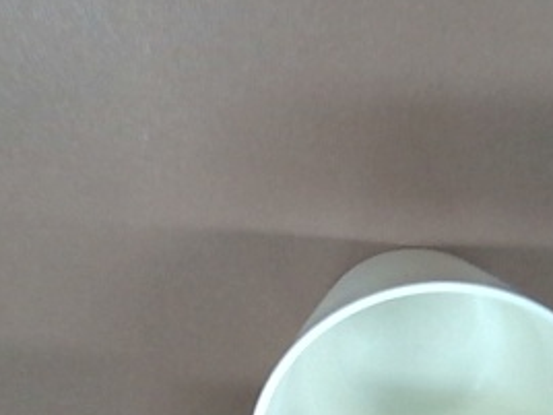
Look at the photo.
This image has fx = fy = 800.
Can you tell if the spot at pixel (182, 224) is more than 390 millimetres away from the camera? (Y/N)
N
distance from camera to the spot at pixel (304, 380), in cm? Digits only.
22.4
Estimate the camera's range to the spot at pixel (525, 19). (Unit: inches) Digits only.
8.7
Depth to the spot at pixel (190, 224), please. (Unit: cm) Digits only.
23.6
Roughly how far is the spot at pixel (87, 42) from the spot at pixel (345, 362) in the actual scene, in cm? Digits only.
11.8
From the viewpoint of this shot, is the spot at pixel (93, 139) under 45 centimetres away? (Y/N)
Y
